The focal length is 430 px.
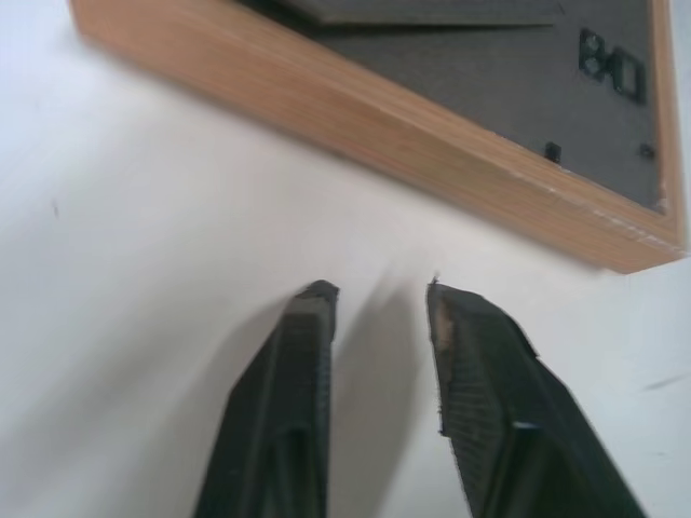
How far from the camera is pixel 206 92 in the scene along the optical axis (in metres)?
0.104

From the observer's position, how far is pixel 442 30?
0.109 metres

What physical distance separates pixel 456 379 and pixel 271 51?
75mm

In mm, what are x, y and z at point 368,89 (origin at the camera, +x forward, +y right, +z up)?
(95, 5, 38)

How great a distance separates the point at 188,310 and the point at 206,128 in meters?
0.045

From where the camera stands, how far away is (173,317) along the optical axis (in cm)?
9.3

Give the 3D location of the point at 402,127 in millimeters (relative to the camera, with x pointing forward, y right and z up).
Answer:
(99, 13, 31)

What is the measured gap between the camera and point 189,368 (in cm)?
9.1

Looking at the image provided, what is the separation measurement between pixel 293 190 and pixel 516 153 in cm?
5.8

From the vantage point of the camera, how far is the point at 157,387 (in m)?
0.088

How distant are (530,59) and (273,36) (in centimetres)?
8.0

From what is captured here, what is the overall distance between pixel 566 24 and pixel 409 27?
0.065m

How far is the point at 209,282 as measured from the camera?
97 millimetres

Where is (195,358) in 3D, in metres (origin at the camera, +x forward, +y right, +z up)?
(0.092, -0.032, -0.021)

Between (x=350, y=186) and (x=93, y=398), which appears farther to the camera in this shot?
(x=350, y=186)

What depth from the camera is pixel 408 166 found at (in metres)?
0.109

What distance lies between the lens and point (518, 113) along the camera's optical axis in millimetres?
116

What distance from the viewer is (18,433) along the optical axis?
79mm

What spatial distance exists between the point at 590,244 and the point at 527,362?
0.074 metres

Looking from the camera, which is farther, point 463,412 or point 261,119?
point 261,119

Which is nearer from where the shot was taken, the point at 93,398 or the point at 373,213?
the point at 93,398
